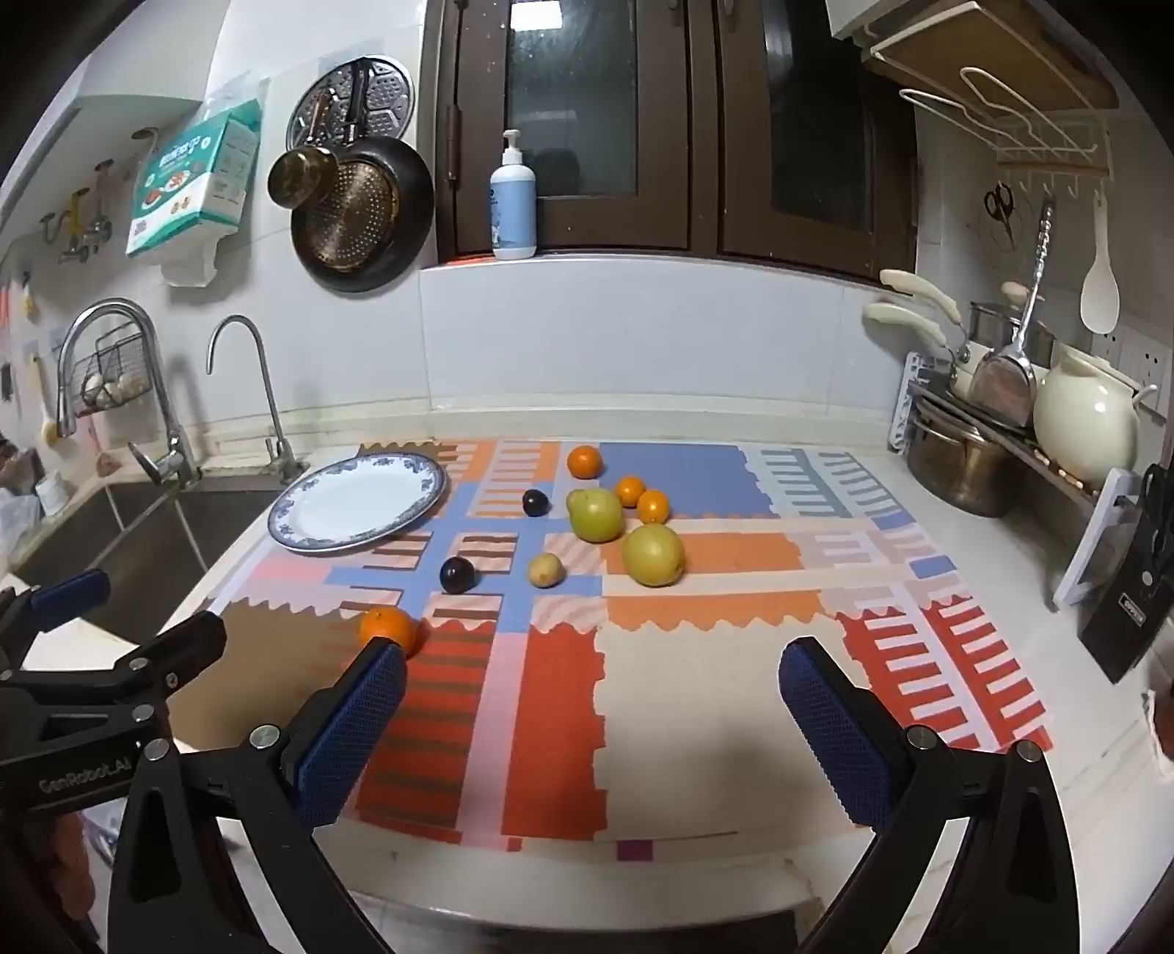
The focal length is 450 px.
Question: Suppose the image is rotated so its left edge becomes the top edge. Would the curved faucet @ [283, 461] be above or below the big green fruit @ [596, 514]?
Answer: Above.

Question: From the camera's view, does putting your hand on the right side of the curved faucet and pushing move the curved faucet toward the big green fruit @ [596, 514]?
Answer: No.

